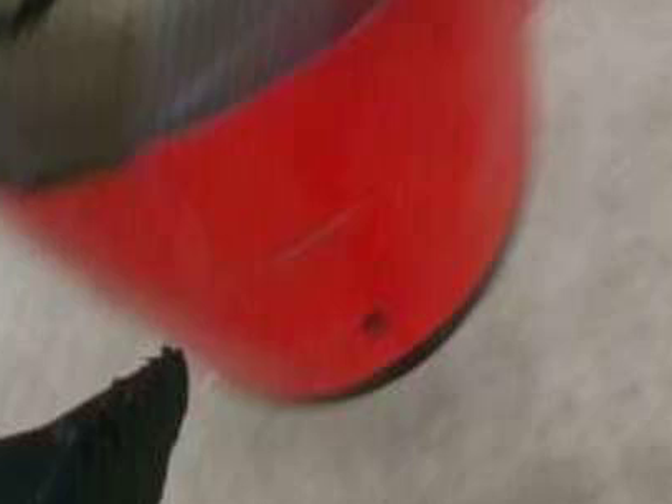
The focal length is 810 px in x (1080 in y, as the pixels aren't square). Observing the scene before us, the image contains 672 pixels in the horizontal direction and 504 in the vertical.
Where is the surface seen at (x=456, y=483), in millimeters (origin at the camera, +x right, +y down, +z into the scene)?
(76, 109, 492)

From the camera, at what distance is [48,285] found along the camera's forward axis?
566mm

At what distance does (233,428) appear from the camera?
516mm

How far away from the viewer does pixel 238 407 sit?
0.520m

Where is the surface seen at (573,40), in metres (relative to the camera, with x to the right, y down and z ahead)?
(0.192, -0.127, 0.643)

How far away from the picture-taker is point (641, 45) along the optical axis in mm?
638

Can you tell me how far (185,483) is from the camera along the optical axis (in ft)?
1.646

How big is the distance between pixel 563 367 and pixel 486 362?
5.2 centimetres

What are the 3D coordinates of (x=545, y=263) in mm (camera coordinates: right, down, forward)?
(148, 6, 556)

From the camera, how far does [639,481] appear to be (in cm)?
48.4

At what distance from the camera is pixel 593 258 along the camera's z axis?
556mm

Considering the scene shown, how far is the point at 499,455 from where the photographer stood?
49.8cm

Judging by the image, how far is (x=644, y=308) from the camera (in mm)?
537
